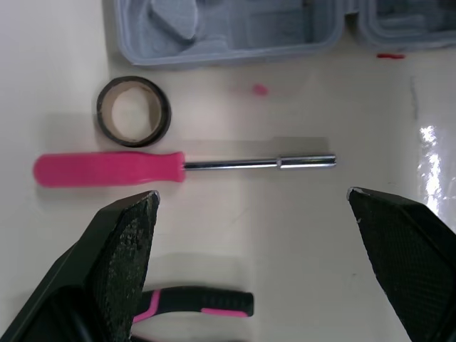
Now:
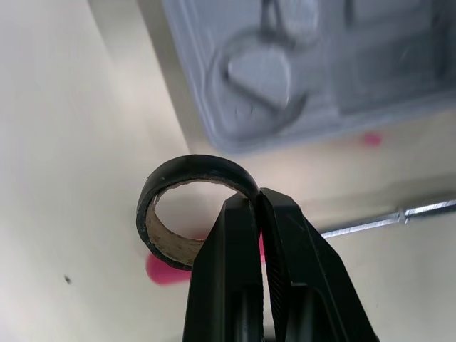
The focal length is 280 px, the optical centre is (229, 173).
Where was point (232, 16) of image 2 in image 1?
out of view
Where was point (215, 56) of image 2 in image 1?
out of view
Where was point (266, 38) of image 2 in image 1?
out of view
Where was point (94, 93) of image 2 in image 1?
out of view
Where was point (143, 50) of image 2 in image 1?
out of view
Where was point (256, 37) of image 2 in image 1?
out of view
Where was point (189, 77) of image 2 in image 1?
out of view
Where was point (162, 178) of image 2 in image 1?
on the gripper
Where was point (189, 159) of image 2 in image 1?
on the gripper
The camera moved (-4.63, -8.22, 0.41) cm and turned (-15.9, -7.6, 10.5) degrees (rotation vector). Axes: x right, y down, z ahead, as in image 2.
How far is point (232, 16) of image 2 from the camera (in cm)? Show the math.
Same point in image 1: out of view, so can't triangulate
Estimated depth ~ 11.1 cm
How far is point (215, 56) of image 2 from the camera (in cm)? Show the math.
Same point in image 1: out of view, so can't triangulate
Estimated depth ~ 11.5 cm
